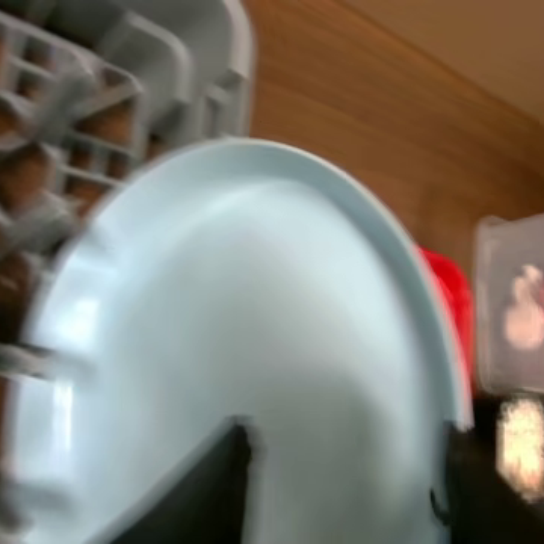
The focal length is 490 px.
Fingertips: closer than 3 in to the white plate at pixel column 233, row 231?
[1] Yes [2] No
[2]
